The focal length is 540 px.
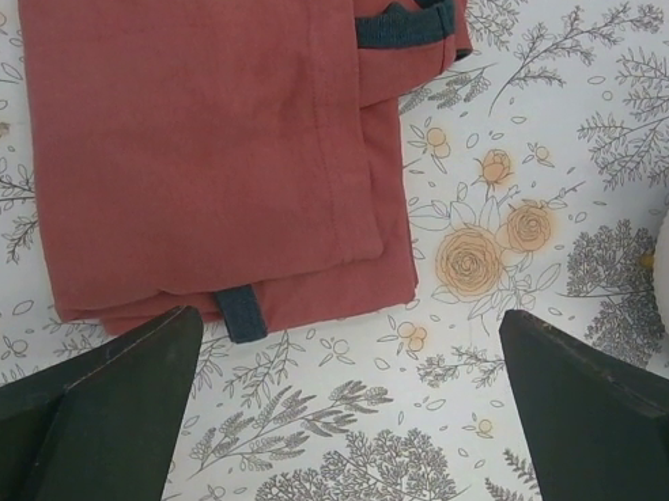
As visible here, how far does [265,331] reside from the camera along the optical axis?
0.837 ft

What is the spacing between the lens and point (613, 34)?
308 millimetres

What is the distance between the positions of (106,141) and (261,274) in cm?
8.9

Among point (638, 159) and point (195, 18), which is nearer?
point (195, 18)

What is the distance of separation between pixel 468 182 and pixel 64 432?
0.821 feet

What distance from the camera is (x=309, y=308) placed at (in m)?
0.262

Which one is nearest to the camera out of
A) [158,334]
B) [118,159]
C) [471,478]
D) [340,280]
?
[158,334]

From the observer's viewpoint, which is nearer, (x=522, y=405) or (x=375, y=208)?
(x=522, y=405)

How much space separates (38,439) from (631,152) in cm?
33.0

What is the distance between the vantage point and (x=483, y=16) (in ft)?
0.973

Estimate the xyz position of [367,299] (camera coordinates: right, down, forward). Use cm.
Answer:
(1.7, 2.5, 27.0)

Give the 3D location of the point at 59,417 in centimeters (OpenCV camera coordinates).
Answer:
(-4.2, 2.5, 8.1)

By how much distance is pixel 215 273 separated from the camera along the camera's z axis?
24.3 cm

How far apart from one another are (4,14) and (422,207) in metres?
0.228

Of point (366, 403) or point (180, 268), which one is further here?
point (366, 403)

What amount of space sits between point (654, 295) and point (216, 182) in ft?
0.852

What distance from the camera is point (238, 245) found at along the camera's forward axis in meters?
0.247

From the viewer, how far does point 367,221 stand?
10.45 inches

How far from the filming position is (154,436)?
11.9 centimetres

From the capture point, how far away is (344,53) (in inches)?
9.67

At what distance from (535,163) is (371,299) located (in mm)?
125

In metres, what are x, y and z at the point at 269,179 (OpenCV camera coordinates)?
(-0.030, -0.033, 0.255)

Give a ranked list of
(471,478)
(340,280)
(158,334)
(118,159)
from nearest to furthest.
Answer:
1. (158,334)
2. (118,159)
3. (340,280)
4. (471,478)
